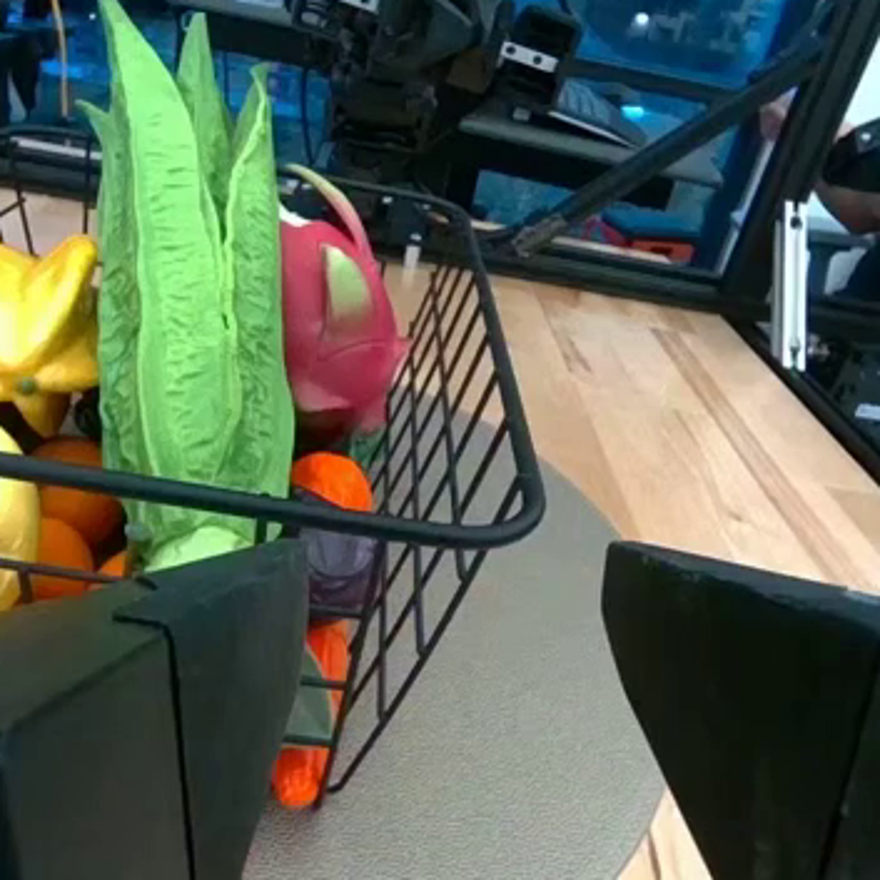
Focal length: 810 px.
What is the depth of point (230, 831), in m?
0.079
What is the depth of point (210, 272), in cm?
26.4
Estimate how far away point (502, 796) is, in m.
0.262
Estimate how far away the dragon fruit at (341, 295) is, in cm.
37.2
